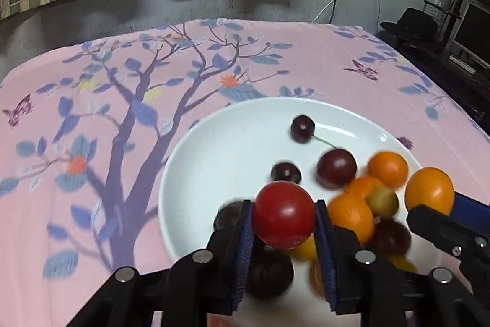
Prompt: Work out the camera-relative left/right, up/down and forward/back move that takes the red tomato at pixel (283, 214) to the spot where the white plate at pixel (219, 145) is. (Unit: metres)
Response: 0.064 to the left, 0.028 up, 0.149 forward

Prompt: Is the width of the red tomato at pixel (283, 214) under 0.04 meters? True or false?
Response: true

